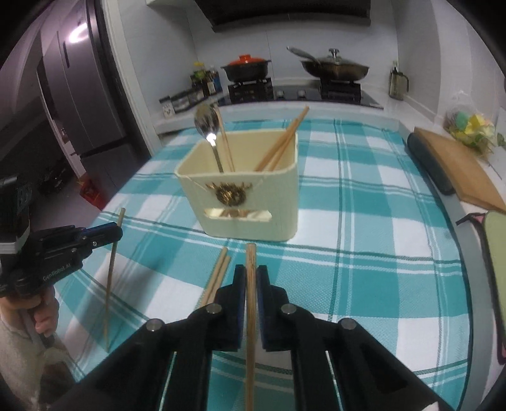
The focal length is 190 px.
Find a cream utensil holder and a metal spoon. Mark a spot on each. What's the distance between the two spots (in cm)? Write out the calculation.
Cream utensil holder: pixel (266, 197), depth ≈ 23.0 cm
Metal spoon: pixel (206, 119), depth ≈ 28.2 cm
Offset across the image ≈ 16.5 cm
Depth offset = 28.2 − 23.0 = 5.2 cm
Distance = √(offset across the image² + depth offset²) = √(16.5² + 5.2²) = 17.3 cm
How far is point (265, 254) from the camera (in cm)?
28.1
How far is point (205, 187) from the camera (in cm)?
23.8
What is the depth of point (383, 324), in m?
0.171
